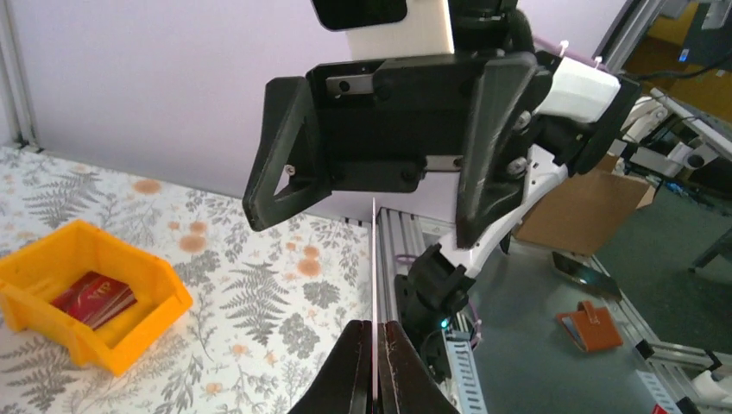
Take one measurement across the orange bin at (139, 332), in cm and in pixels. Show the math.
Physical size ≈ 18.6 cm
Edge pixels: (11, 253), (162, 334)
Apparent size = √((162 − 11)² + (334 − 253)²) = 171 px
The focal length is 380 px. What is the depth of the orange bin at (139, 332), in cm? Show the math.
Depth = focal length × physical size ÷ apparent size = 380 × 18.6 ÷ 171 = 41.3 cm
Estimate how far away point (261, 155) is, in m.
0.151
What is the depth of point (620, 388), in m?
0.627
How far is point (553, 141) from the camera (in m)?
0.474
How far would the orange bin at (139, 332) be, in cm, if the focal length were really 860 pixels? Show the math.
Depth = focal length × physical size ÷ apparent size = 860 × 18.6 ÷ 171 = 93.5 cm
